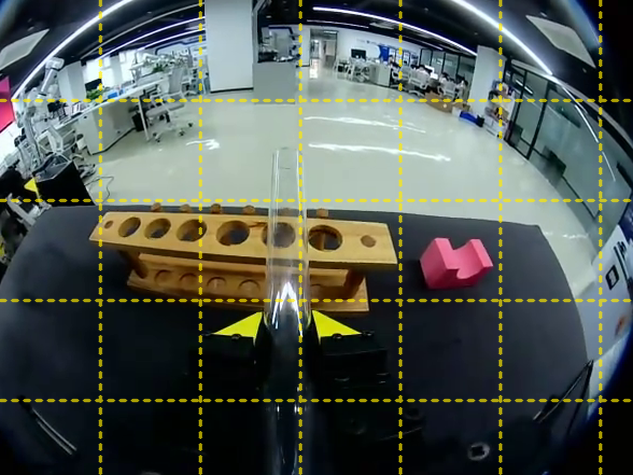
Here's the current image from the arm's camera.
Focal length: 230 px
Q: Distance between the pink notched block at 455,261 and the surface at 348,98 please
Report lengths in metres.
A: It's about 4.53 m.
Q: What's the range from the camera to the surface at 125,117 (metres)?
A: Close to 2.27 m.
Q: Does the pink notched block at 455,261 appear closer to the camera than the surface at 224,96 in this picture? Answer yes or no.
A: yes
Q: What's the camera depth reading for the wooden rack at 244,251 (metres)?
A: Around 0.13 m.
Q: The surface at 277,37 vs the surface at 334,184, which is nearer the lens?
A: Should be the surface at 334,184.
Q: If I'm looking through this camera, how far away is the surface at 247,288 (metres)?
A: Estimated at 0.19 m.
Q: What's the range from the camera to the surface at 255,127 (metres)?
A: It's about 2.48 m away.
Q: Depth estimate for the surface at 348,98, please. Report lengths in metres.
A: It's 3.80 m away.
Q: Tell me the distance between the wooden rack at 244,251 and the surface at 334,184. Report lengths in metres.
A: About 1.76 m.
